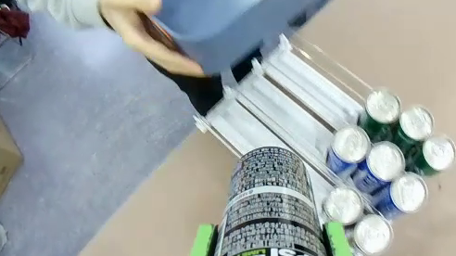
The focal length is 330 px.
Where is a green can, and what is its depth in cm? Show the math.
Pixel: (380, 114)
Edge pixels: (364, 109), (395, 121)
Size in the image = √((395 − 364)² + (121 − 109)²) = 33 px
Physical size ≈ 4.7 cm
Depth = focal length × physical size ÷ size in the image = 330 × 4.7 ÷ 33 = 47.0 cm
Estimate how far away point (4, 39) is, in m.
1.994
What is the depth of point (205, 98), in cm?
109.5
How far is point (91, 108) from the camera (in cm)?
167.4
